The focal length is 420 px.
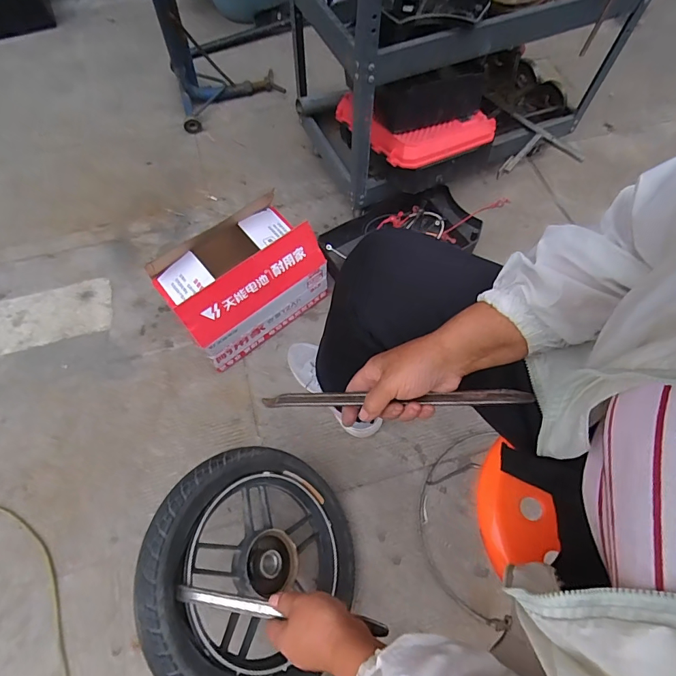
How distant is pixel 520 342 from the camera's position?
1.276 ft

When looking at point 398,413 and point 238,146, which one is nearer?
point 398,413

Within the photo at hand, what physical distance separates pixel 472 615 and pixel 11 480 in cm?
90.7

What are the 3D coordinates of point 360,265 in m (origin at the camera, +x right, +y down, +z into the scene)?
(0.027, -0.084, 0.487)

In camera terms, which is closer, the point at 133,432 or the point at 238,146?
the point at 133,432

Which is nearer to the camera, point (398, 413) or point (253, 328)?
point (398, 413)

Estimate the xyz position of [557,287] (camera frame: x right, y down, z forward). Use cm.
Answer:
(18.5, -4.2, 35.3)

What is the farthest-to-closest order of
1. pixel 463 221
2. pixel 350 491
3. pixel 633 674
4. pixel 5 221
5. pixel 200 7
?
pixel 200 7 → pixel 5 221 → pixel 463 221 → pixel 350 491 → pixel 633 674

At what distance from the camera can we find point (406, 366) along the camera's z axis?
1.318 ft

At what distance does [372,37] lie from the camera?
2.249 ft

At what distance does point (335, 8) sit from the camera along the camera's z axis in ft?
2.59

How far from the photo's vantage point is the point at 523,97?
1.18 metres

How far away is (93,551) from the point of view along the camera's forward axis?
0.77 m

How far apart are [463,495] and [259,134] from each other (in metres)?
1.12

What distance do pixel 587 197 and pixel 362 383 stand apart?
1090mm

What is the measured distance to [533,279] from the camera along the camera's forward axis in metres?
0.36

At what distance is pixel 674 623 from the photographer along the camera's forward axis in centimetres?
19.2

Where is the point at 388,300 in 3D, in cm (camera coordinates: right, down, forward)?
(6.0, -4.5, 50.4)

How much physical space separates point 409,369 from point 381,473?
0.49 meters

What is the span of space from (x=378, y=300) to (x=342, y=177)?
2.068ft

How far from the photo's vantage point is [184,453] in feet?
2.77

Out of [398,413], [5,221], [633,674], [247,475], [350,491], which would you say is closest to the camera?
[633,674]
